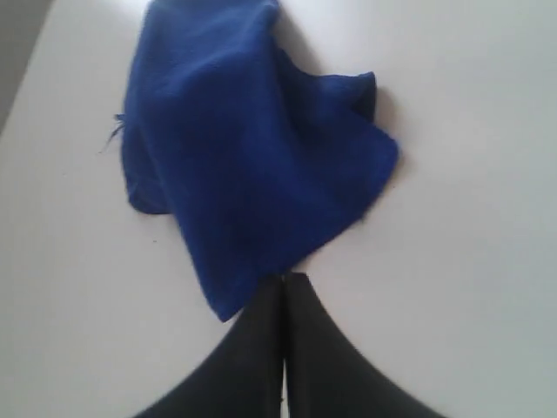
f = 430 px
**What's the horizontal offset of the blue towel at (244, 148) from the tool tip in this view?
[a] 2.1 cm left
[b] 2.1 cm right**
[a]

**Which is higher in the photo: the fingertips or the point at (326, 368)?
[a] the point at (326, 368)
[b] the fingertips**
[b]

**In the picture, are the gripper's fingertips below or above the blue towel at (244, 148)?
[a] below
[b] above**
[a]

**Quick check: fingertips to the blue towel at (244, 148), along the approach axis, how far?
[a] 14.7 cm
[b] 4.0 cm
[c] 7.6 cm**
[a]

